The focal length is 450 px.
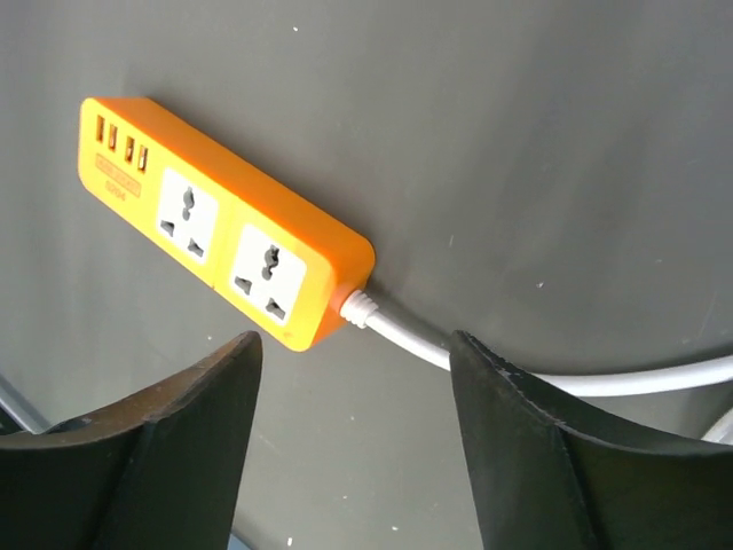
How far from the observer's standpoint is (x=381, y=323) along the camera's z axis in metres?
0.191

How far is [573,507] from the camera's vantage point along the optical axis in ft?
0.209

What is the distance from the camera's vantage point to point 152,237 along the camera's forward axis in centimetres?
21.6

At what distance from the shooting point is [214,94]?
0.209m

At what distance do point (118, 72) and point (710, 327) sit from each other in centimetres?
28.7

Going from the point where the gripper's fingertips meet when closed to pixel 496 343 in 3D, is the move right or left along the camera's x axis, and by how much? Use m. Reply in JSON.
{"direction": "right", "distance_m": 0.055}

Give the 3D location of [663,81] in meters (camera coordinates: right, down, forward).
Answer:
(0.086, -0.057, 0.128)

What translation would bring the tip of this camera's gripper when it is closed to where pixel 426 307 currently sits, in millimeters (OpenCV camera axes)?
(29, -8, 39)

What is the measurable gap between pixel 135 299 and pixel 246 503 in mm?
155

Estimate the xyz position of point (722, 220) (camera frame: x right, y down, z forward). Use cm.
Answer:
(10.5, -1.7, 13.1)

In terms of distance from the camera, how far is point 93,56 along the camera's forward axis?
242 mm

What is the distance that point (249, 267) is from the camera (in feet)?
0.621

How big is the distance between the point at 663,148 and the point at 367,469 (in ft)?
0.634

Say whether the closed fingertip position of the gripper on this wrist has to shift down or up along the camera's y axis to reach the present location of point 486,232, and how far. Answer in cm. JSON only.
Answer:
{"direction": "up", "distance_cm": 3.7}

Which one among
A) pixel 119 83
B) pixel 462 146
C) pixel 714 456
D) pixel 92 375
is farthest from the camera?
pixel 92 375

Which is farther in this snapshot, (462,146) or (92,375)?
(92,375)

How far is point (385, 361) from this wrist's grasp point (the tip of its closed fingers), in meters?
0.062

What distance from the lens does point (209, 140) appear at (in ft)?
0.698

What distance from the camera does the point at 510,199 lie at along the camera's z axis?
159 mm

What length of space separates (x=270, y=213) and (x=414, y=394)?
10.2 centimetres

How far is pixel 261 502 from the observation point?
0.953 feet

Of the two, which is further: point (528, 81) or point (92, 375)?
point (92, 375)

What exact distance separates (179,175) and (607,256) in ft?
0.565

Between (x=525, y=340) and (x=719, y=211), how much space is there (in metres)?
0.074

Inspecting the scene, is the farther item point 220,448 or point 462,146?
point 462,146

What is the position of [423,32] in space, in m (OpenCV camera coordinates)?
(0.020, -0.086, 0.156)

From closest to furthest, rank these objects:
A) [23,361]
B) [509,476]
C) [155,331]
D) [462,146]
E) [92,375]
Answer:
1. [509,476]
2. [462,146]
3. [155,331]
4. [92,375]
5. [23,361]
